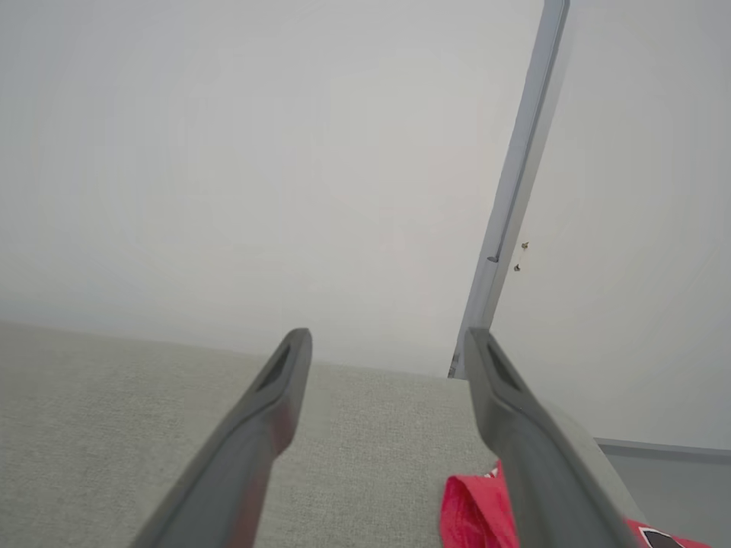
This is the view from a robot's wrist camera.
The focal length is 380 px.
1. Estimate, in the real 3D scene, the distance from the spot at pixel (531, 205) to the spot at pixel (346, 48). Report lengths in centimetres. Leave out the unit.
34.7
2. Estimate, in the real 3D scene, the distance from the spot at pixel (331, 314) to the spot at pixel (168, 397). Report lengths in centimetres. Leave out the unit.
27.0
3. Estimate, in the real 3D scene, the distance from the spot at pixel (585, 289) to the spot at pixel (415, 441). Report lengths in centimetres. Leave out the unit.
44.8
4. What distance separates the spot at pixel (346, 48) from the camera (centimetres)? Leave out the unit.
43.1
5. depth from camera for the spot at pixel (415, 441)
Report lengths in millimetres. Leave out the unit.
354
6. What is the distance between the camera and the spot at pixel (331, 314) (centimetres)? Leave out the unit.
58.5
